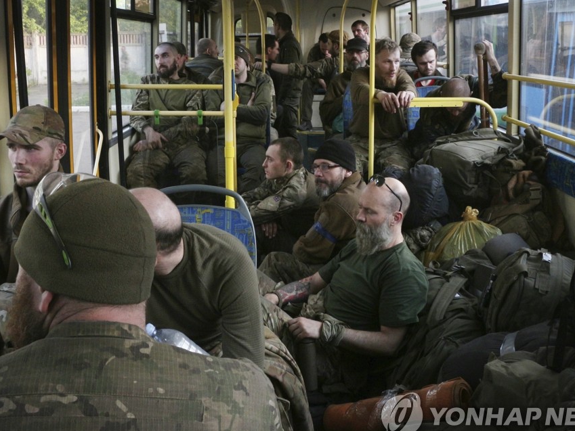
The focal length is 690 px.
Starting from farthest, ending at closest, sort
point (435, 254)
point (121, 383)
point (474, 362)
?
point (435, 254) > point (474, 362) > point (121, 383)

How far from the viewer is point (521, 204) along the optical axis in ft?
14.9

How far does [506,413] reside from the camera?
217 cm

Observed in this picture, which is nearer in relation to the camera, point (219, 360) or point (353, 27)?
point (219, 360)

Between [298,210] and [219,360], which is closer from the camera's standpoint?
[219,360]

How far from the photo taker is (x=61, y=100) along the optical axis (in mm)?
4120

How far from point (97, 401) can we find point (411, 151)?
196 inches

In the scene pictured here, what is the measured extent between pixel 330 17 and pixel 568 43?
8.33m

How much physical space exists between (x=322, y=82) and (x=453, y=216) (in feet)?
17.2

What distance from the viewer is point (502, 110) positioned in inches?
268

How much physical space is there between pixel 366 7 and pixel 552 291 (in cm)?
1010

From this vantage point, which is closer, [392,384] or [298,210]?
[392,384]

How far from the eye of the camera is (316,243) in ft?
13.1

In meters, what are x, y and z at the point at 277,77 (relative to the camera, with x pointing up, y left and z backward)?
(1.90, 0.14, -9.50)

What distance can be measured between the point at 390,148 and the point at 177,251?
3816mm

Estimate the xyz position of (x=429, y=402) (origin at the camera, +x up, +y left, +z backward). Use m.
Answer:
(-0.68, -0.52, -2.52)

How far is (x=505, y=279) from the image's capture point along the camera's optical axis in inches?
119

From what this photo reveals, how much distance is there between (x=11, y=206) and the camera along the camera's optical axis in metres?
2.97

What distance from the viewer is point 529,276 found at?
9.73ft

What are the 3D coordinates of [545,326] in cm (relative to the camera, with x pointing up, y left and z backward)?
(-43, -100, -267)

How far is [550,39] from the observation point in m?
5.02

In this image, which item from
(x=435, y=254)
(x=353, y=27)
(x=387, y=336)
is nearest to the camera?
(x=387, y=336)

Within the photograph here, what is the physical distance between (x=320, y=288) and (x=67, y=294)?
2618 millimetres
